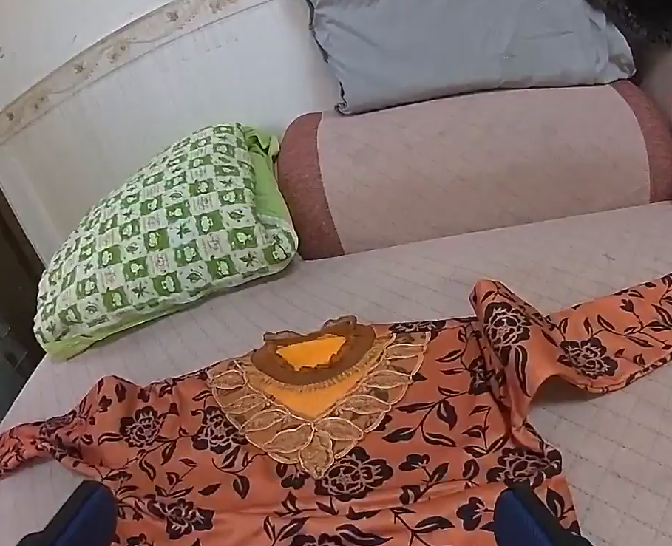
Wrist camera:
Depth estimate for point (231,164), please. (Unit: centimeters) Around 83.8 centimeters.
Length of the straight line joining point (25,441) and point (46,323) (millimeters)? Around 234 millimeters.
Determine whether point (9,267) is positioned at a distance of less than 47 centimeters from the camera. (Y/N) N.
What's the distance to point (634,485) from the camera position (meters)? Around 0.313 meters.
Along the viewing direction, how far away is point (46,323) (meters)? Around 0.713 meters.
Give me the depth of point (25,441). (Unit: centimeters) Around 55.9 centimeters.
